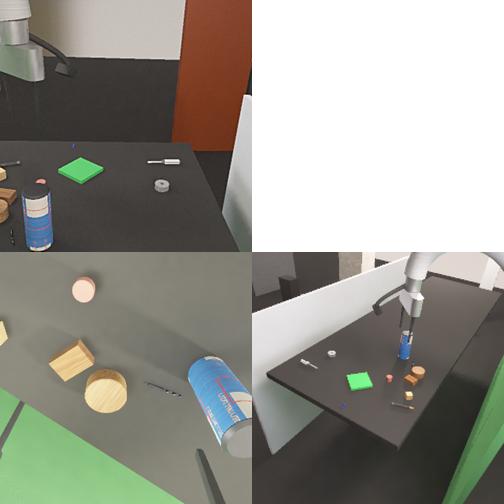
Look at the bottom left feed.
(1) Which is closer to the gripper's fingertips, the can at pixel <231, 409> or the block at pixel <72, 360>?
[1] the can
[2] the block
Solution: 1
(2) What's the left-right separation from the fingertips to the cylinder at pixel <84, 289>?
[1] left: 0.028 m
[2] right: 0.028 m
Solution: 1
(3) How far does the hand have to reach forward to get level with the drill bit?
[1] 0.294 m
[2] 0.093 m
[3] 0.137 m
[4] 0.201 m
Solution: 4
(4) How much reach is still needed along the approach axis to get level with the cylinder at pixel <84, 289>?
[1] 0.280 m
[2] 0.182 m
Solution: 2
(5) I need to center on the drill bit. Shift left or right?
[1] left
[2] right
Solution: 2
